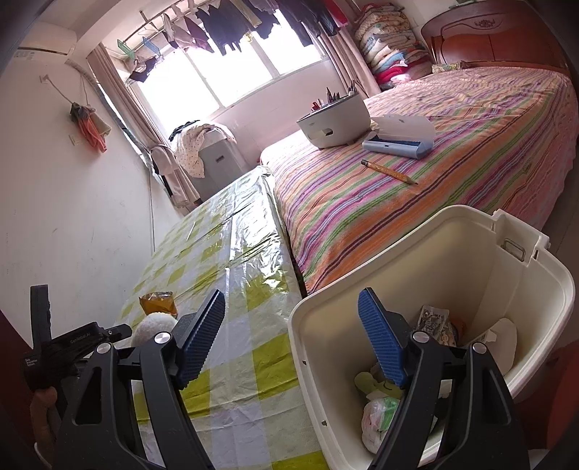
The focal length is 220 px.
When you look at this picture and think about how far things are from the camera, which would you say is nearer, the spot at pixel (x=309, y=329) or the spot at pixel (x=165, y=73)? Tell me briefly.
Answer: The spot at pixel (x=309, y=329) is closer to the camera.
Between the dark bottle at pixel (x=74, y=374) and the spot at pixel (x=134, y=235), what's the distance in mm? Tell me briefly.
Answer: This image doesn't seem to have a dark bottle in it.
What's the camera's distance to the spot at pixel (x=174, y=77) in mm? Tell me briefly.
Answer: Roughly 1891 mm.
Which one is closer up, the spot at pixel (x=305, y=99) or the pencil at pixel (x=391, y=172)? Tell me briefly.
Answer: The pencil at pixel (x=391, y=172) is closer to the camera.
